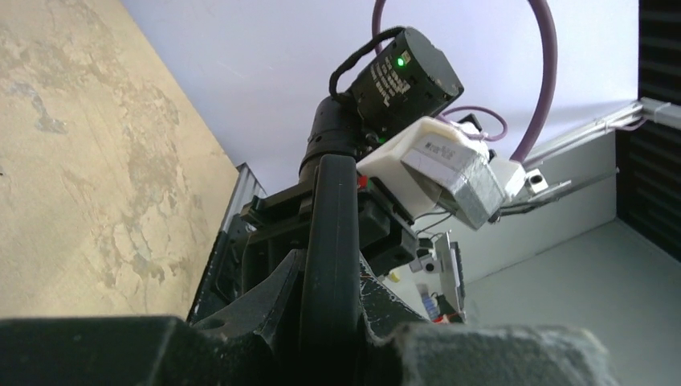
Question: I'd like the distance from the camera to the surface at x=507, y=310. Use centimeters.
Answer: Approx. 315.6 cm.

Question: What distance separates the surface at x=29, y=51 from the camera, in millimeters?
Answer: Approx. 362 mm.

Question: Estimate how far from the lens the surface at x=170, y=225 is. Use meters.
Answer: Approx. 0.461 m.

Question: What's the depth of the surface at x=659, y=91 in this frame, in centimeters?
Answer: Approx. 227.4 cm.

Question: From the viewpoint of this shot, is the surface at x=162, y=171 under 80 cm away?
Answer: Yes.

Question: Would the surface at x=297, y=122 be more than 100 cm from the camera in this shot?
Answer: No.

